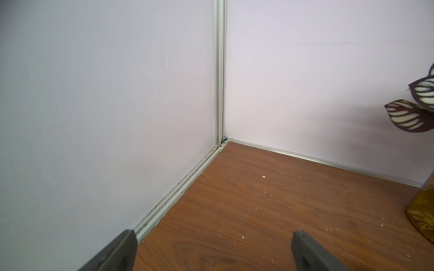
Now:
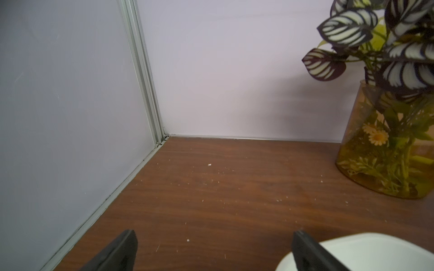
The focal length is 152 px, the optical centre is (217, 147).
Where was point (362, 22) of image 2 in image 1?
out of view
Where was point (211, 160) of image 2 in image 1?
[265, 173]
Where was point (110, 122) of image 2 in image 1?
[190, 125]
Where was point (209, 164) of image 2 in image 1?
[263, 177]
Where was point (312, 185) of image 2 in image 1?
[369, 225]
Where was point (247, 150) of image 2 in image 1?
[301, 170]
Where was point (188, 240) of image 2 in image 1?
[243, 237]
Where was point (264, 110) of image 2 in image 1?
[328, 133]
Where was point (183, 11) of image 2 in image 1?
[263, 36]
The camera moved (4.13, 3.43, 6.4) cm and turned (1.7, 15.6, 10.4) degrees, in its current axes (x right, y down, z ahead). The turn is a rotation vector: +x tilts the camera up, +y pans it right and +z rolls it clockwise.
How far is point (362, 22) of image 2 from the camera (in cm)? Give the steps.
Same point in image 1: out of view, so can't triangulate
Depth by eye ≈ 17.4 cm
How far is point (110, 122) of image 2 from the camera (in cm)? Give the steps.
Same point in image 1: (190, 125)
Lens distortion: small
Corrected for the turn = (190, 125) rotated by (-1.7, -15.6, -10.4) degrees = (141, 137)
Disparity in x = 141 − 110 = 31 px
Pixels from centre = 141 − 217 = -76 px
Depth = (focal length × move right − pixels from centre × move ahead) ÷ disparity = (152 × 4.13 − (-76) × 6.4) ÷ 31 = (627.76 − (-486.4)) ÷ 31 = 1114.16 ÷ 31 = 35.9 cm
